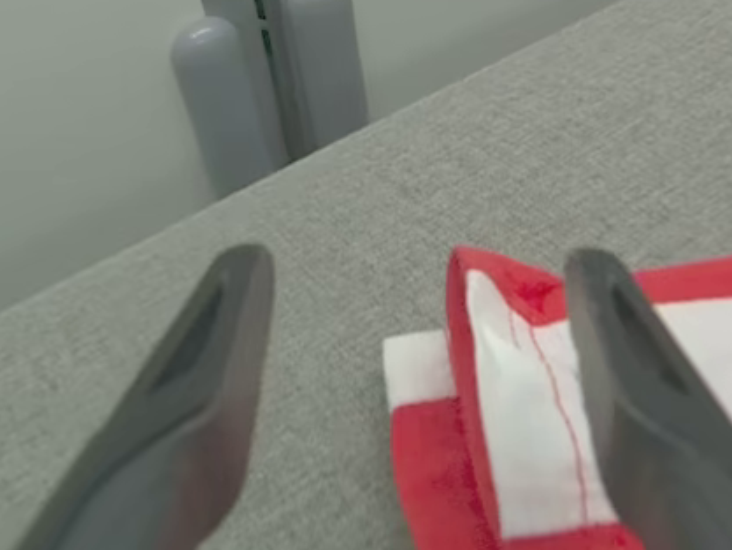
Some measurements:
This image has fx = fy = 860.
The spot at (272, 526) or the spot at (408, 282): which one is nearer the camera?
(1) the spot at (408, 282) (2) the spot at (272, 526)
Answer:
(2) the spot at (272, 526)
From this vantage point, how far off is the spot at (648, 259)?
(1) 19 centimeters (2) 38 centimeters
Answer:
(1) 19 centimeters
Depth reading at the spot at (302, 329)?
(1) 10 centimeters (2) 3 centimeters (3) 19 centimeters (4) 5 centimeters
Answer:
(3) 19 centimeters
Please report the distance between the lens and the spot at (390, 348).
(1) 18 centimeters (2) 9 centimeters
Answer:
(1) 18 centimeters
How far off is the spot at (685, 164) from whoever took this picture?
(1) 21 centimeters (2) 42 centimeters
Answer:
(1) 21 centimeters
